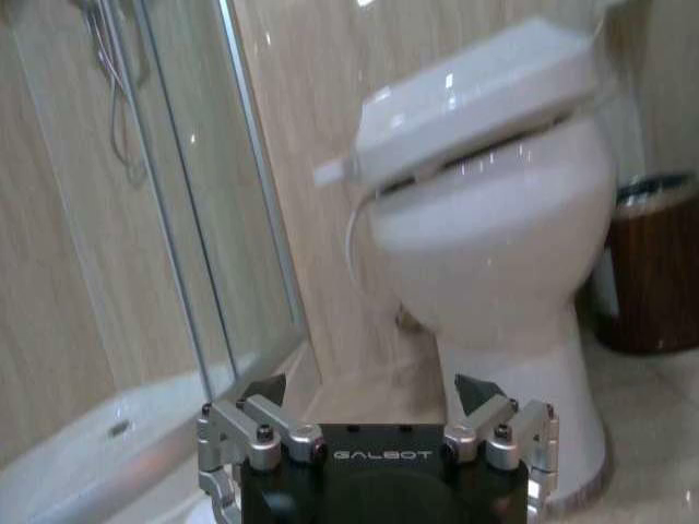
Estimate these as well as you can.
Q: Give me the range from the camera to the point at (x=580, y=121). (Unit: cm) Just the number.
A: 44.3
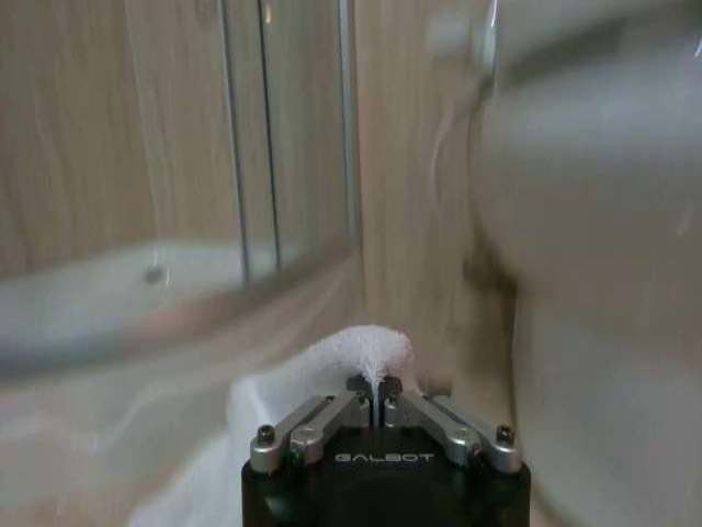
Q: Give me the range from the camera to the point at (x=212, y=254). (Unit: cm) Just the number.
A: 115.3
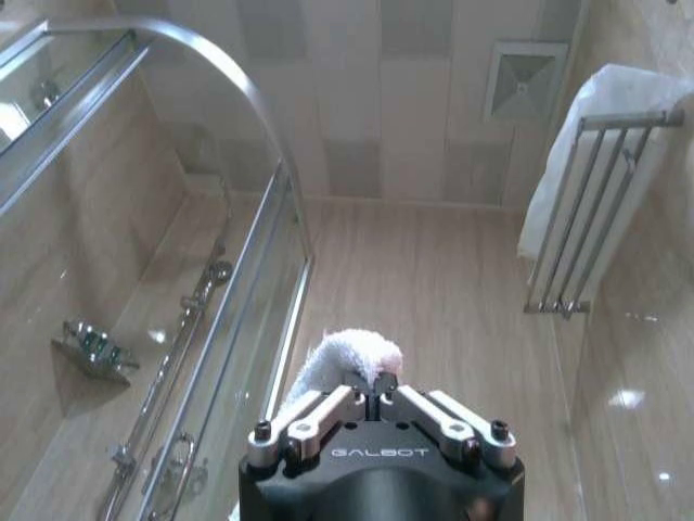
Q: Give me the range from the camera to the point at (x=438, y=68). (Unit: cm) Just the number.
A: 146.1
